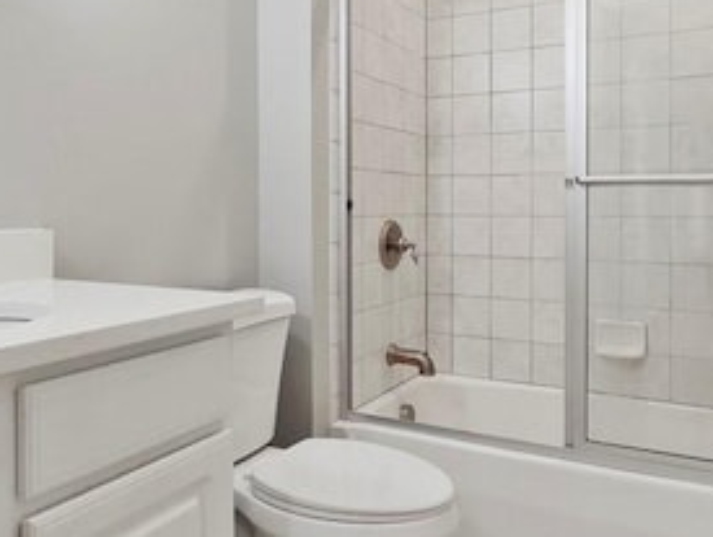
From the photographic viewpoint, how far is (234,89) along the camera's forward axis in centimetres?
189

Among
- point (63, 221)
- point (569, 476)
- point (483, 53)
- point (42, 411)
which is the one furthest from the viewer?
point (483, 53)

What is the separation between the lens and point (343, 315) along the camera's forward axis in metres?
2.09

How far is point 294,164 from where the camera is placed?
6.40 feet

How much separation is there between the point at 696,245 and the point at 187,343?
5.50ft

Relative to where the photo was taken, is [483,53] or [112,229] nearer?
[112,229]

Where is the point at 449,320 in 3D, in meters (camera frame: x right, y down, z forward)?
(0.34, 0.18, 2.58)

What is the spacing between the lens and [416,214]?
2.49m

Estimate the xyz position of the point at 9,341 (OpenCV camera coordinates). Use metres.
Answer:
(-0.37, 0.07, 0.74)

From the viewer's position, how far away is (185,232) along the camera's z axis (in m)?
1.74

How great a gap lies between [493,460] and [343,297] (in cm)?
63

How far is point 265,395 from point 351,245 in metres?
0.58

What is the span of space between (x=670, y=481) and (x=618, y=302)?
0.61m

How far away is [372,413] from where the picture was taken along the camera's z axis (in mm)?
2117

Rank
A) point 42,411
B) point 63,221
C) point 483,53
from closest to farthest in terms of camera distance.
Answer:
point 42,411 < point 63,221 < point 483,53

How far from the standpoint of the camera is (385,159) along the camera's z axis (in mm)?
2278

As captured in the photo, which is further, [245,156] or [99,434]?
[245,156]

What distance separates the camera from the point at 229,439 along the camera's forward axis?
110 cm

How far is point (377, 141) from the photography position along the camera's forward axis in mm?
2225

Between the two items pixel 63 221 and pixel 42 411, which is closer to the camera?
pixel 42 411

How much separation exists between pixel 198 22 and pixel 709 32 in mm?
1481

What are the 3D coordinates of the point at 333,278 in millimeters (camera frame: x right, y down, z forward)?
(-70, 21, 2061)

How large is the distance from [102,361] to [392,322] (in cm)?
155
